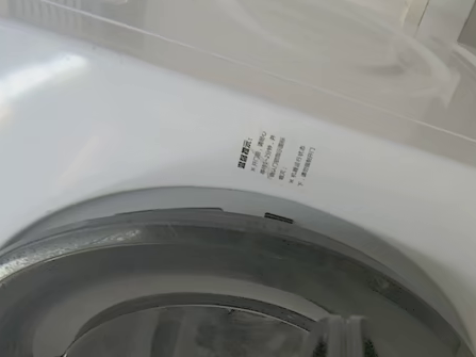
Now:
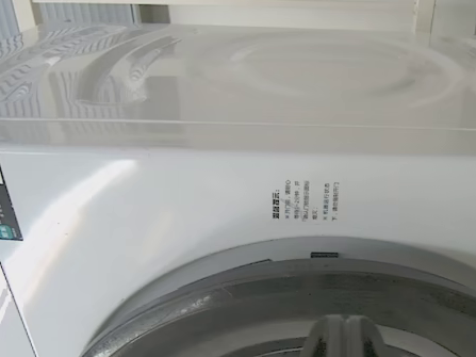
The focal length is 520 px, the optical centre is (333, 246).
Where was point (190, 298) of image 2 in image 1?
[126, 227]
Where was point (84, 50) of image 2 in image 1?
out of view
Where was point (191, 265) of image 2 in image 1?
[134, 193]
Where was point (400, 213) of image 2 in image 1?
[365, 195]
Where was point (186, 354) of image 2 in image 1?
[106, 285]
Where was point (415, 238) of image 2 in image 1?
[372, 223]
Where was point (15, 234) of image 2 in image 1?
out of view
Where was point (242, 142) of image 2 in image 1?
[223, 78]
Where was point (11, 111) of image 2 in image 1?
out of view
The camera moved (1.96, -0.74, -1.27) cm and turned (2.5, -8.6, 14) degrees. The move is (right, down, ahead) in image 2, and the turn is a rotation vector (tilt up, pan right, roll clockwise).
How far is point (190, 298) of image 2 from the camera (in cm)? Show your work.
Match in image 1: (126, 227)
Lens distortion: small
Corrected for the turn = (126, 227) rotated by (-2.5, 8.6, -14) degrees = (215, 289)
Disparity in x = 215 − 190 = 25 px
Pixels from centre = 215 − 333 = -118 px
Depth = (focal length × move right − pixels from centre × move ahead) ÷ disparity = (520 × 1.96 − (-118) × (-1.27)) ÷ 25 = (1019.2 − 149.86) ÷ 25 = 869.34 ÷ 25 = 34.8 cm
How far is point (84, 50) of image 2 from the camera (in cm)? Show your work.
Match in image 1: out of view, so can't triangulate
Estimated depth ≈ 54.9 cm
